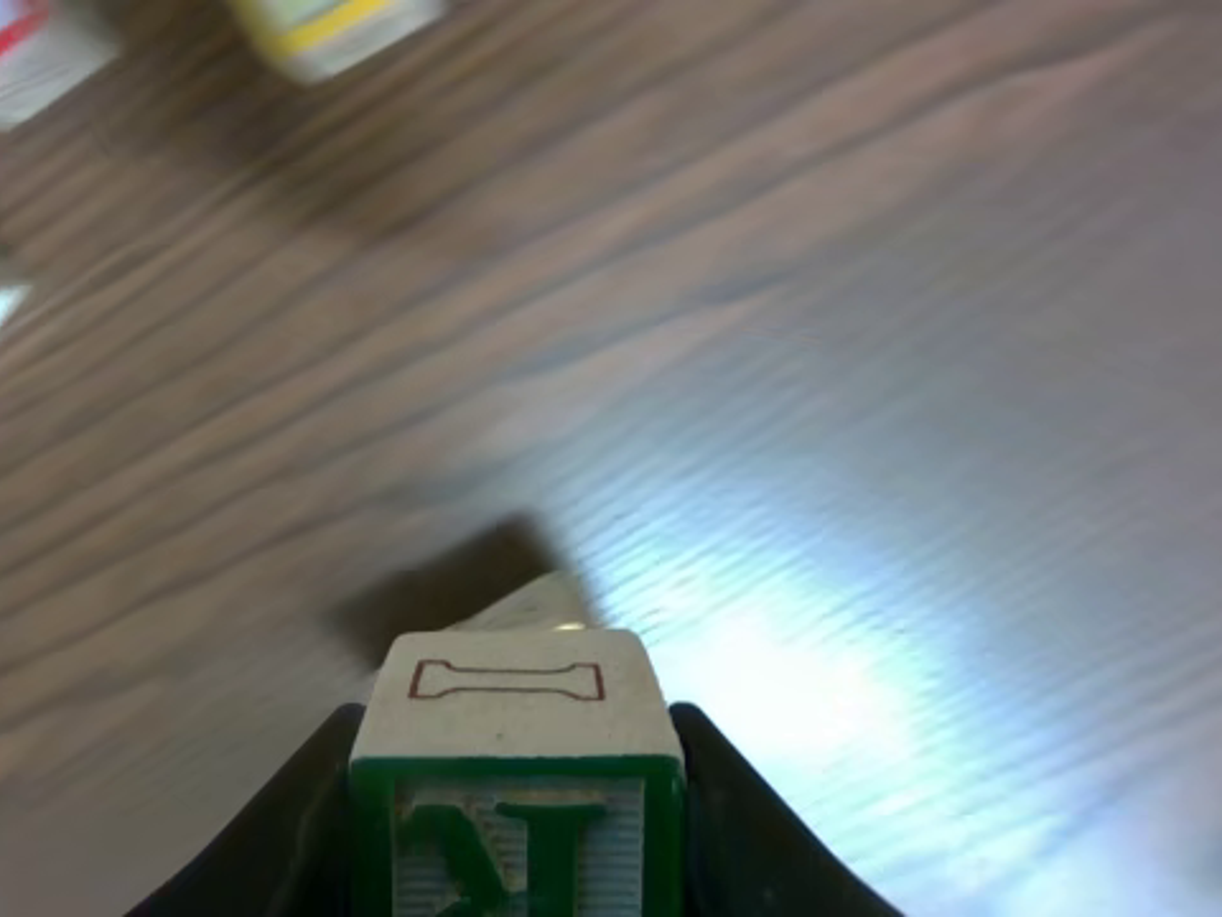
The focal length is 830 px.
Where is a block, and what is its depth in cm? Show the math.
Pixel: (515, 760)
Endpoints: (350, 773), (683, 773)
Apparent size = 683 − 350 = 333 px
True size ≈ 3.0 cm
Depth = focal length × true size / apparent size = 830 × 3.0 / 333 = 7.5 cm
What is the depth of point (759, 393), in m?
0.202
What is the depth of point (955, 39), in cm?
17.9
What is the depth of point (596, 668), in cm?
9.0
